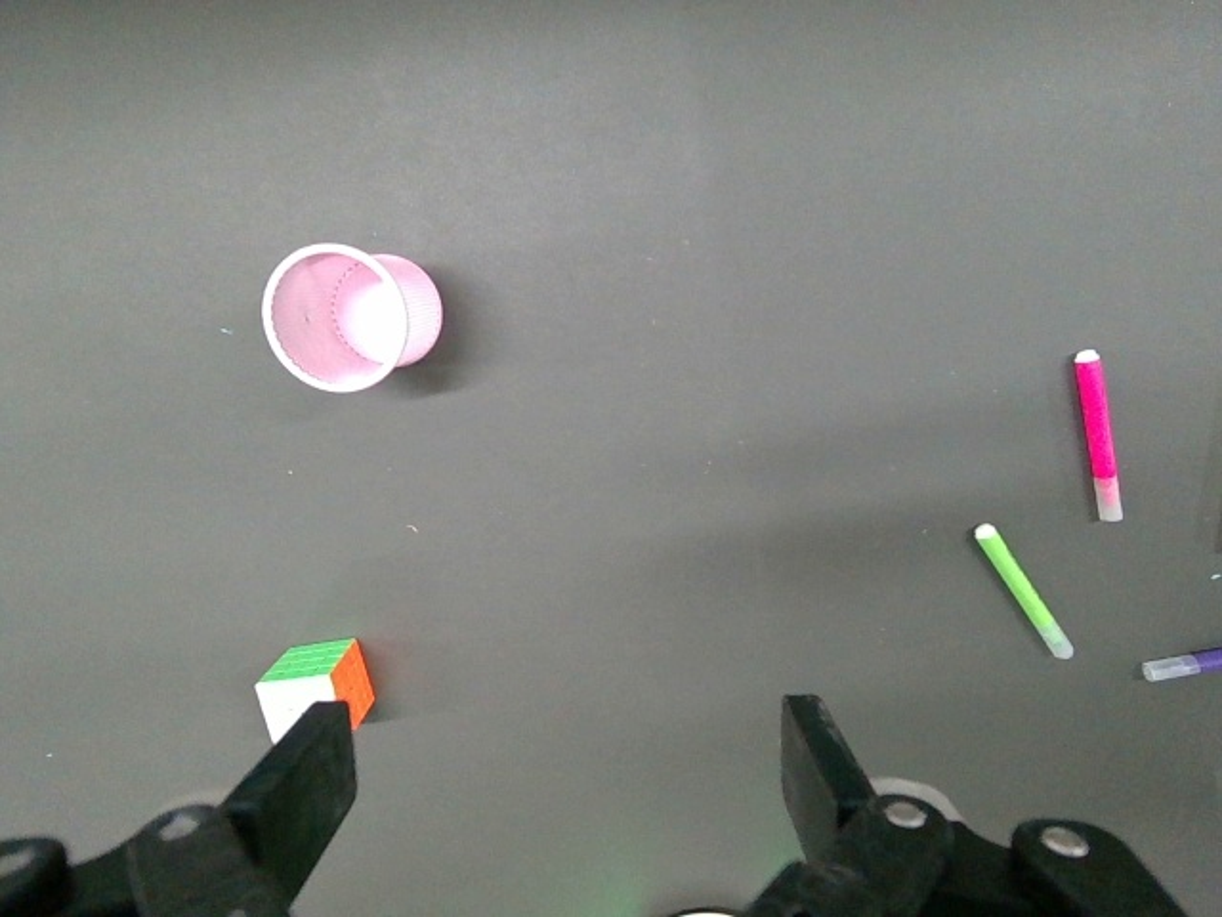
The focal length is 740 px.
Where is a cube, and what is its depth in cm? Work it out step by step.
Location: (312, 673)
Edges: (259, 698), (368, 680)
Apparent size = sqrt((368 - 259)^2 + (698 - 680)^2) = 110 px
Physical size ≈ 8.3 cm
Distance from the camera = focal length * physical size / apparent size = 740 * 8.3 / 110 = 55.8 cm
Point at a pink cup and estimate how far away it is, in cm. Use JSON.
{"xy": [350, 316], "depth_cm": 54.4}
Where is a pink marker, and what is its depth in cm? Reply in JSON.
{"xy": [1093, 386], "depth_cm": 52.8}
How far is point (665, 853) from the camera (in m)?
0.653
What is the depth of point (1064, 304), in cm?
52.3
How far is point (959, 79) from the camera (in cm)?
49.0
